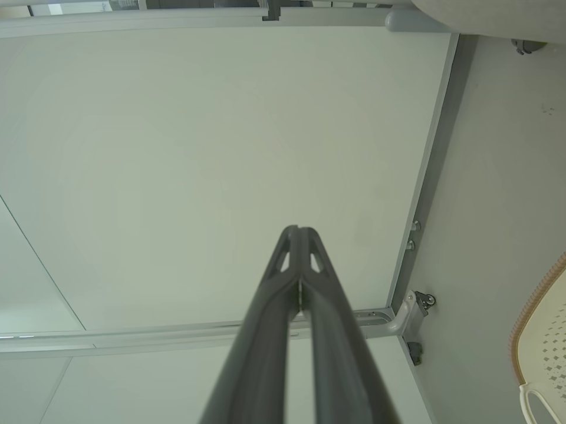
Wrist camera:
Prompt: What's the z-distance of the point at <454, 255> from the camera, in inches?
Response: Approximately 31.2in.

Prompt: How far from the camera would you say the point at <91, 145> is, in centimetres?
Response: It's about 71.9cm away.

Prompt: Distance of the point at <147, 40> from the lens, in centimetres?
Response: 60.9cm, roughly.

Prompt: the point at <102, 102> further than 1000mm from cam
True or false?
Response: False.

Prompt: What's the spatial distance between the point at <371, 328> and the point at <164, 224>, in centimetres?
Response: I'd say 77.5cm.

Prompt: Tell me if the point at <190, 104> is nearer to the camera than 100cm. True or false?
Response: True.

